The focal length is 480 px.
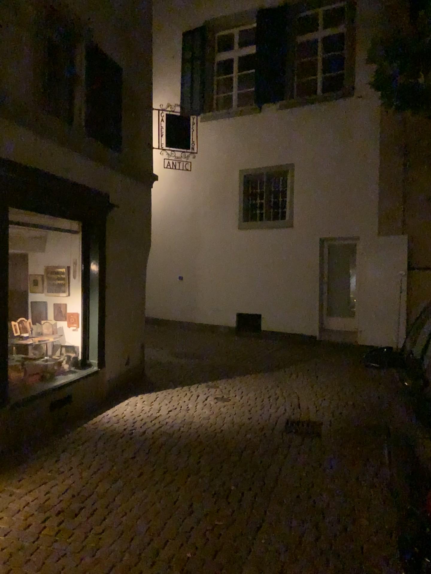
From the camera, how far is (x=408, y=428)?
2162mm

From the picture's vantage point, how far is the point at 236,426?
4781 millimetres

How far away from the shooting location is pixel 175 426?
15.3 ft

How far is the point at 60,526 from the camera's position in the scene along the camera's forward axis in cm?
291

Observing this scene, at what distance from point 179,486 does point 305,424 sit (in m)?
1.87

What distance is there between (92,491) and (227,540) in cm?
107

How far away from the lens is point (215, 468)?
12.7 feet

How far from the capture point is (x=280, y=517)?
314 cm

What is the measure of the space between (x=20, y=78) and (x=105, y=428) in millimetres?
3204

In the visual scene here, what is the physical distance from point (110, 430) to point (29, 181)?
2.39 m

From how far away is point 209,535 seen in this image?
2891 millimetres

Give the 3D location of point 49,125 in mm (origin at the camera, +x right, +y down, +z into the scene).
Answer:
(-1545, -1452, 4473)

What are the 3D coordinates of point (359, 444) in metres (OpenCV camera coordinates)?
(1.34, 1.51, 4.42)

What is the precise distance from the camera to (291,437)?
460 centimetres

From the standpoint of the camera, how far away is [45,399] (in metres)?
4.54

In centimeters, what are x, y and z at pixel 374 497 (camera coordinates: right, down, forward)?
(114, 155, 340)
